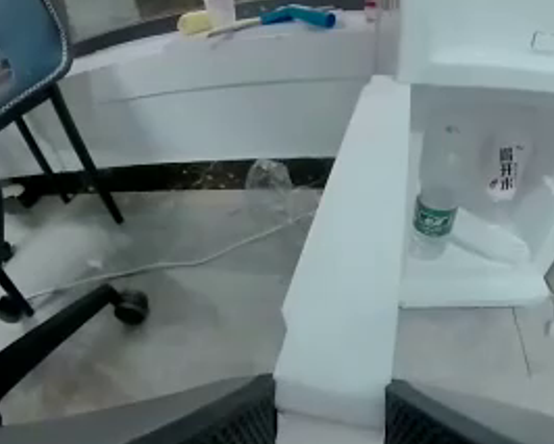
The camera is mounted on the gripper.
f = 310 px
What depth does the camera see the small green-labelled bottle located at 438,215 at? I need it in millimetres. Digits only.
411
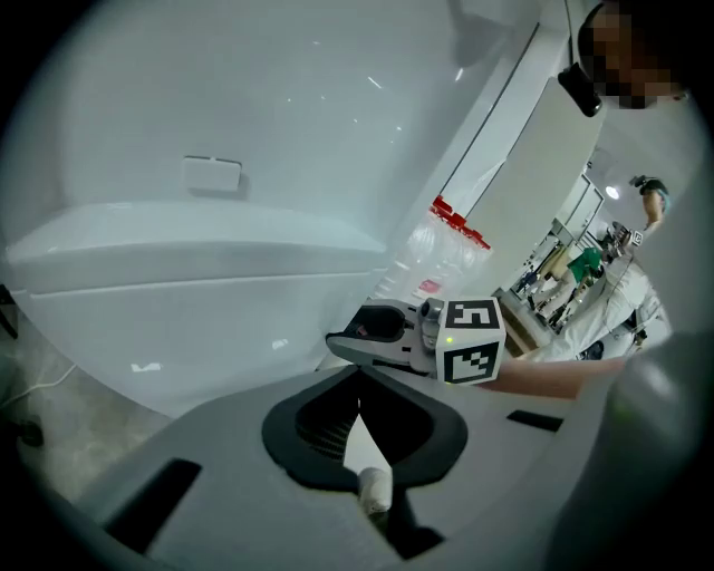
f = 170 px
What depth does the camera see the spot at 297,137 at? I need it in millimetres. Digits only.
71
